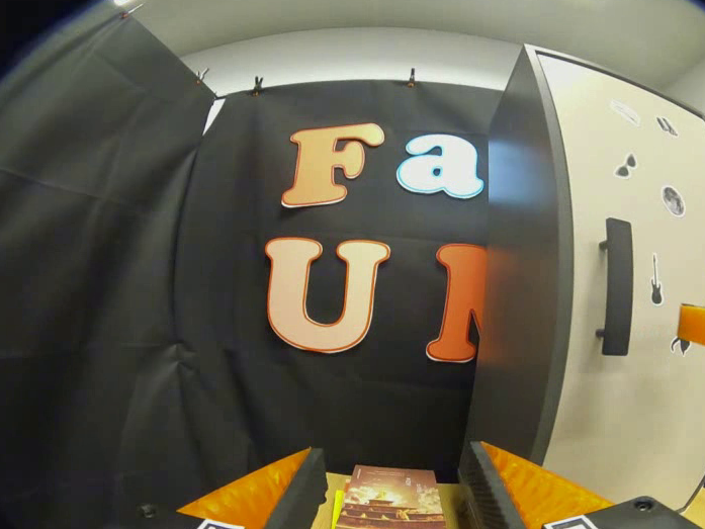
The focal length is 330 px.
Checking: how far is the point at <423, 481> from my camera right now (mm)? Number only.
497

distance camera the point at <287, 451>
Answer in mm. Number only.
769

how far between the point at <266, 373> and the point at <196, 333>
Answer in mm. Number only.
240

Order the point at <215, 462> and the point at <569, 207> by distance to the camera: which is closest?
point at <569, 207>

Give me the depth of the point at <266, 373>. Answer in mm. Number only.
807

